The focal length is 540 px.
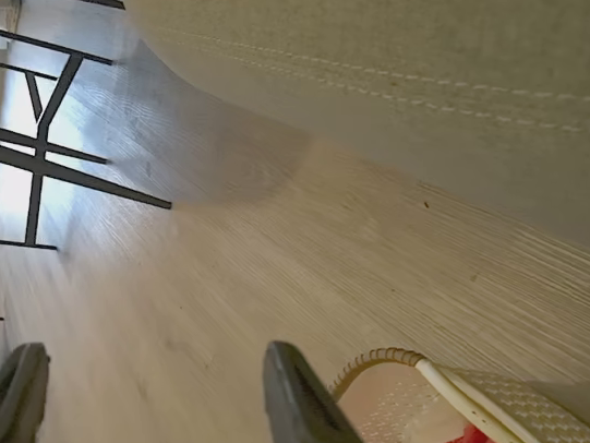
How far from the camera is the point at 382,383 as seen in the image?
44.9 centimetres

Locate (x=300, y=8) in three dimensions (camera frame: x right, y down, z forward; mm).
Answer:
(1, -97, 262)

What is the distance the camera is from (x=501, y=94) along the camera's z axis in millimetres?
204

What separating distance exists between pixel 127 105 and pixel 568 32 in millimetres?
1311

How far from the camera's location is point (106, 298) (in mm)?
1370

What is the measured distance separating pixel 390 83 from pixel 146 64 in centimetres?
114.7

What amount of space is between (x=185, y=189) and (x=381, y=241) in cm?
51.3

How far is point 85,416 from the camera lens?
1.42 metres

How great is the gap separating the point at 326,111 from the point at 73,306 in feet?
5.00

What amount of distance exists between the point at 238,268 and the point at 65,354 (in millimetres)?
1072

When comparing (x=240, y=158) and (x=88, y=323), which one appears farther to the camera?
(x=88, y=323)

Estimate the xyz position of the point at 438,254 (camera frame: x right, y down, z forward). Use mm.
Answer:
(138, 35, 587)

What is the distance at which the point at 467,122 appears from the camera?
8.69 inches

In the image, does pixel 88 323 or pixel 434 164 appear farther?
pixel 88 323

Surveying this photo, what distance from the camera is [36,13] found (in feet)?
7.57

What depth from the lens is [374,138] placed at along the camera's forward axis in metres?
0.28

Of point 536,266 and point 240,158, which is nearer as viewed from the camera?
point 536,266

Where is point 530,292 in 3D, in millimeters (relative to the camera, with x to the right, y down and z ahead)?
(193, 63, 512)

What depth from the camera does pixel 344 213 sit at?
0.70 m

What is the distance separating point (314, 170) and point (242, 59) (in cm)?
42.8

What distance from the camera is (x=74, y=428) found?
1.50 metres

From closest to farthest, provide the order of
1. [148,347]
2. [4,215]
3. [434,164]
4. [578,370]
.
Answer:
[434,164], [578,370], [148,347], [4,215]

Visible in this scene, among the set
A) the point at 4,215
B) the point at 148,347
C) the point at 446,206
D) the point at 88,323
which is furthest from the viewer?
the point at 4,215
